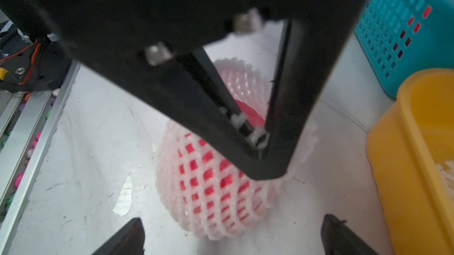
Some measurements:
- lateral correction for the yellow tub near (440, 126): 8.3 inches to the right
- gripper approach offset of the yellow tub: 4.1 inches
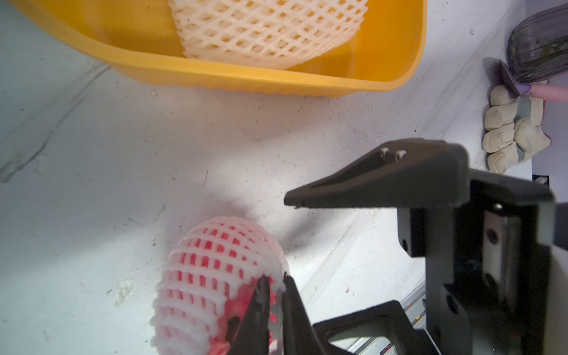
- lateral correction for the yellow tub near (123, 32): 4.0 inches to the left
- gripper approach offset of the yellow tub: 3.7 inches
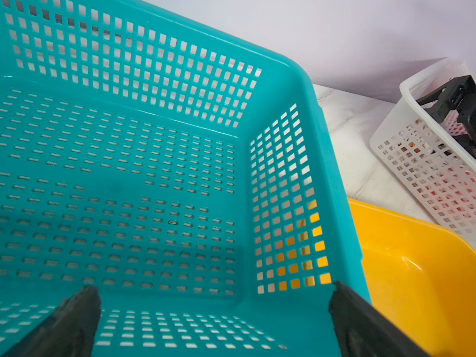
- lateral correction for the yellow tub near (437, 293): 10.7 inches to the right
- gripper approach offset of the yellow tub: 5.1 inches
